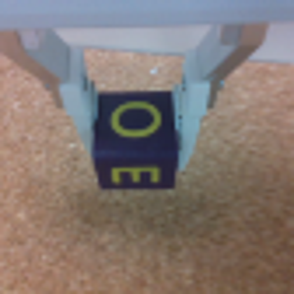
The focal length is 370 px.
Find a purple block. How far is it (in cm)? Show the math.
Location: (134, 145)
Opposite edges: (136, 92), (136, 187)
Span in the image = 187 - 92 = 95 px
Actual span ≈ 4.5 cm
Distance from the camera = focal length · actual span / span in the image = 370 · 4.5 / 95 = 17.5 cm
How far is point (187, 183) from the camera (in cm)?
24.6
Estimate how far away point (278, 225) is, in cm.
22.9
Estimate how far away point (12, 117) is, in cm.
28.0
